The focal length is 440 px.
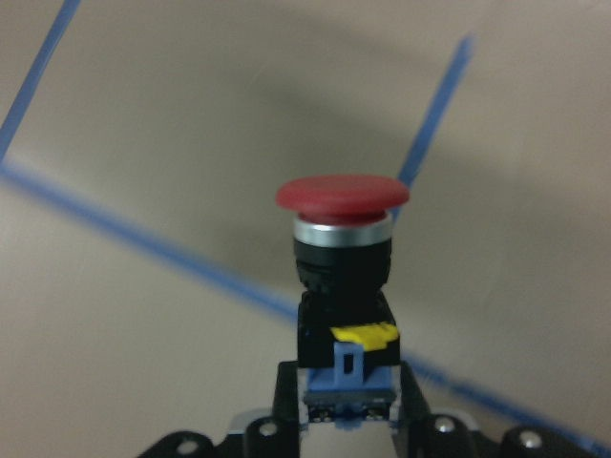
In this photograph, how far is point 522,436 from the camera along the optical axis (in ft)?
0.345

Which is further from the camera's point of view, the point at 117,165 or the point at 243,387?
the point at 117,165

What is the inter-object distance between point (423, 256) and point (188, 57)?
0.212 meters

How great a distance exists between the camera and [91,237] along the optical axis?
29.9cm

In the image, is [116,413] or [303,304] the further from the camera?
[116,413]

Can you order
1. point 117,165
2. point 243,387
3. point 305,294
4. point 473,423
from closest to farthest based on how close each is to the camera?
point 473,423 < point 305,294 < point 243,387 < point 117,165

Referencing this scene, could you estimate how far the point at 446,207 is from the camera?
0.287m

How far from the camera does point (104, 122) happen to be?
0.309m

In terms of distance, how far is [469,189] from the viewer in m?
0.288

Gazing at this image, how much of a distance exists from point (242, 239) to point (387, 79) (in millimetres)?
146

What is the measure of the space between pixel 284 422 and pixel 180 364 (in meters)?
0.189

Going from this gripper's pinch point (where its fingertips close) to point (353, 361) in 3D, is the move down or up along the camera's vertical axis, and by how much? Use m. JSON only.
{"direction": "up", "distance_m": 0.022}

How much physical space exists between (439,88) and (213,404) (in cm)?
25.4

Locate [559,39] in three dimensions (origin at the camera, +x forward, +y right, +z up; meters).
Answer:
(0.298, 0.170, 0.130)

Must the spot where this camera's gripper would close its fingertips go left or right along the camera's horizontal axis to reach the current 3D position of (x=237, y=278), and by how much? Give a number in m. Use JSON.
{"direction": "left", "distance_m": 0.059}

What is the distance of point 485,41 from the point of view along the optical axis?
0.300 metres

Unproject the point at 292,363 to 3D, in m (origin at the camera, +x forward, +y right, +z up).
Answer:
(0.147, -0.005, -0.044)

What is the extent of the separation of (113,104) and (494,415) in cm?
32.3

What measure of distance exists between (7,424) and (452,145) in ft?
1.130

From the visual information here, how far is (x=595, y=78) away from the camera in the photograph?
0.293 m

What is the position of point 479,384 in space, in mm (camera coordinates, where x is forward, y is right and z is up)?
(272, 105, -94)

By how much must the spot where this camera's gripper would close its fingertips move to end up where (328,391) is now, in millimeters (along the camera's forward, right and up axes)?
(-31, -6, 11)

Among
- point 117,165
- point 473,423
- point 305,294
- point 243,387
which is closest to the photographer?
point 473,423

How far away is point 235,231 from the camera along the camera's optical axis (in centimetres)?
29.3

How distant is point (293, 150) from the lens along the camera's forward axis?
0.298m

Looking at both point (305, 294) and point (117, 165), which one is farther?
point (117, 165)

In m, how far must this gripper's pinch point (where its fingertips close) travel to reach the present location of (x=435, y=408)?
0.139
